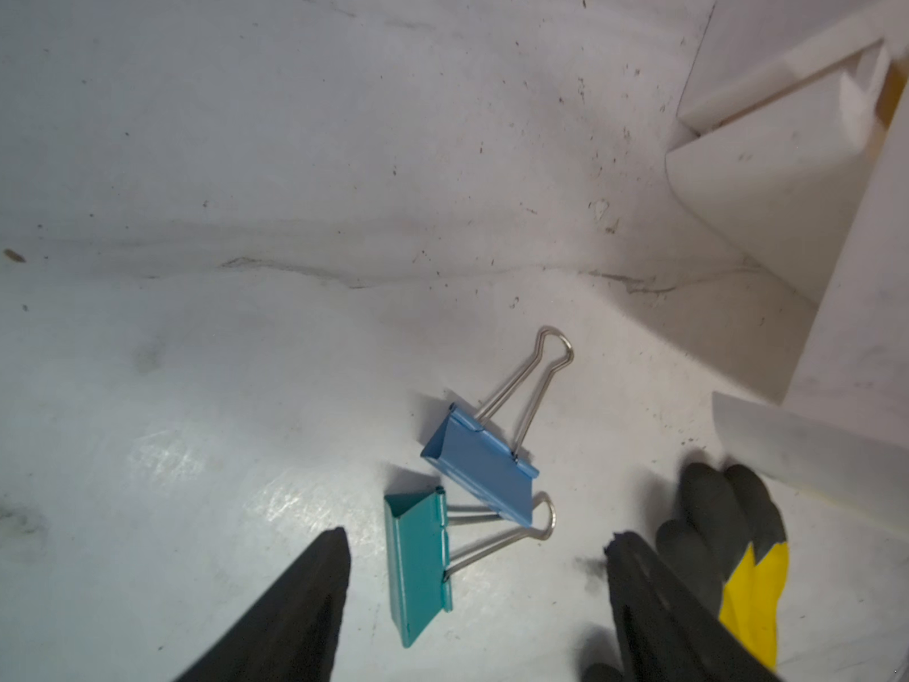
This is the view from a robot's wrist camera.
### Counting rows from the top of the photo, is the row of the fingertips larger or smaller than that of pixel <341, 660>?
smaller

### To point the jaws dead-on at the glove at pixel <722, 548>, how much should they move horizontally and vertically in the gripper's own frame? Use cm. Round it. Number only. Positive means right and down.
12, 9

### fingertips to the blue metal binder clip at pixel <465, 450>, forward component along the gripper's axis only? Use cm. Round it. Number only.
6

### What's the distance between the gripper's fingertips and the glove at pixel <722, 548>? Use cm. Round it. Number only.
17

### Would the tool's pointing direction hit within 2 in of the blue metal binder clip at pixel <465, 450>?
yes

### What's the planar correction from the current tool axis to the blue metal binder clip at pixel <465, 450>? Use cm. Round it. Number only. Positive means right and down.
-1, 2

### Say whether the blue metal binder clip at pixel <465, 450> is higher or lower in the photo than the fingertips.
higher

